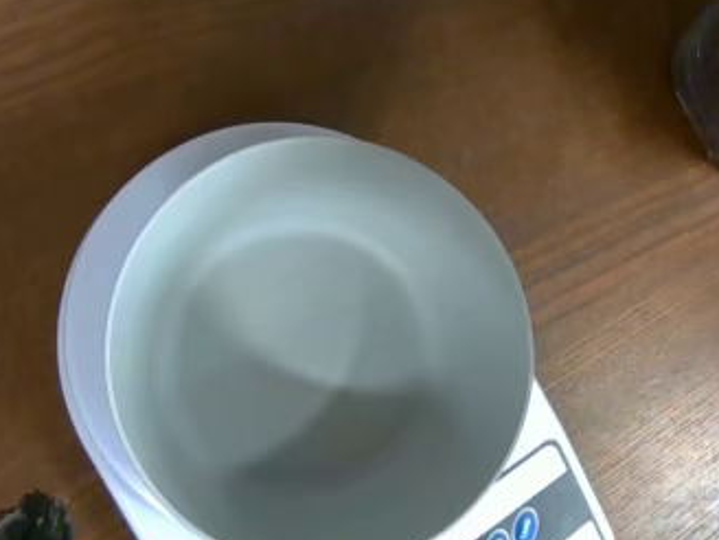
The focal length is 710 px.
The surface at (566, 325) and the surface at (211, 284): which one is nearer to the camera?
the surface at (211, 284)

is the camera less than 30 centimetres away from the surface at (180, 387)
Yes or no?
yes

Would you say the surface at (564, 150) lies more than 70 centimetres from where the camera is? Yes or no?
no

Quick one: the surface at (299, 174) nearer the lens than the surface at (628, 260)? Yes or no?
yes

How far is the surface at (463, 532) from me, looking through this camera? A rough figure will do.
26 centimetres

